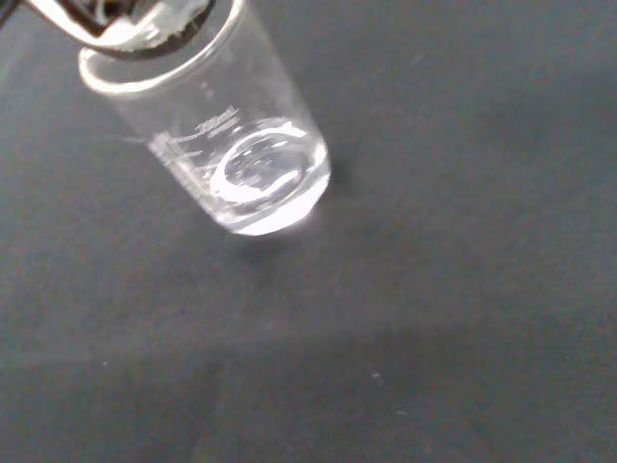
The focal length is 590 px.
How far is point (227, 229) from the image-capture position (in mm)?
281

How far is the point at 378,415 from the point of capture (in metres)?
0.205

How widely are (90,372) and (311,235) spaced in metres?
0.115

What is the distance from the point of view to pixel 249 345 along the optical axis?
0.788 feet

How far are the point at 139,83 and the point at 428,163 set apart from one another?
12.5cm

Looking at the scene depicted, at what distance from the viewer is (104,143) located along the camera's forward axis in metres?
0.358

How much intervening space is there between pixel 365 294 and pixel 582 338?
0.078 meters

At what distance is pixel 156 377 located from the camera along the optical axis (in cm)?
24.8

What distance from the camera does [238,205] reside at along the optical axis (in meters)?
0.254

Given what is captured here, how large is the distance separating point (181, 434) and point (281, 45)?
0.225 metres

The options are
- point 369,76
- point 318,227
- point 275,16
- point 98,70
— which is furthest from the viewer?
point 275,16

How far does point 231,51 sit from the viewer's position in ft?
0.701

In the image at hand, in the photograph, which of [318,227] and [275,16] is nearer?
[318,227]

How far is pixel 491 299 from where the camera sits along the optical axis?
215 millimetres

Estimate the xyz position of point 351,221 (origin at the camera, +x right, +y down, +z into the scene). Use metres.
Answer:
(0.018, -0.005, 0.257)

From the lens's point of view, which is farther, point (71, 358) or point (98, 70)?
point (71, 358)

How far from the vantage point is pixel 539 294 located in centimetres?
21.0

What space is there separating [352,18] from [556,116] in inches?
5.50

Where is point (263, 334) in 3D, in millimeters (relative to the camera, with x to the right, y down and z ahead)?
(-19, 42, 241)

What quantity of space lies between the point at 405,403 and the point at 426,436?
1.3 centimetres

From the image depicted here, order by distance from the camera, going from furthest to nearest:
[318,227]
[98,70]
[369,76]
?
[369,76] > [318,227] > [98,70]

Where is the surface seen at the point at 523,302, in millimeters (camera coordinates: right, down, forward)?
(75, 25, 210)

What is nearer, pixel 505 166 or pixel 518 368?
pixel 518 368
